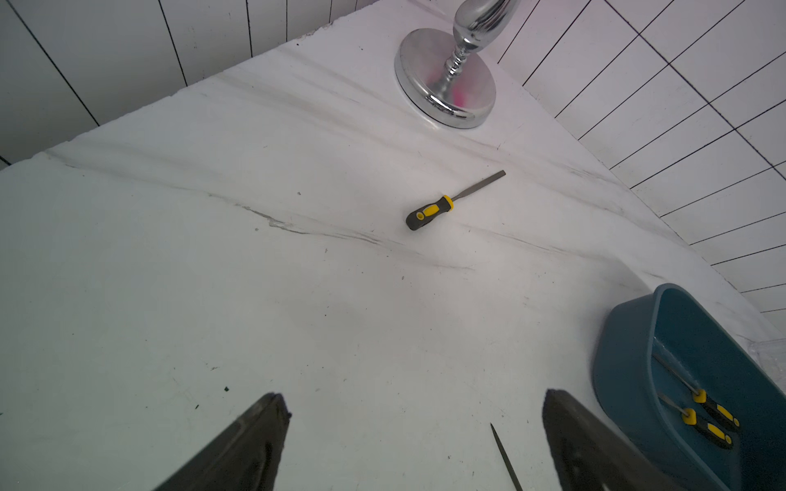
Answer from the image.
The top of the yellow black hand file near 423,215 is 0.6 in above the work surface.
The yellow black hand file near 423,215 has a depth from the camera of 10.8 in.
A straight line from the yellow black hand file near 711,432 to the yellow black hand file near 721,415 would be 1.3 in long.
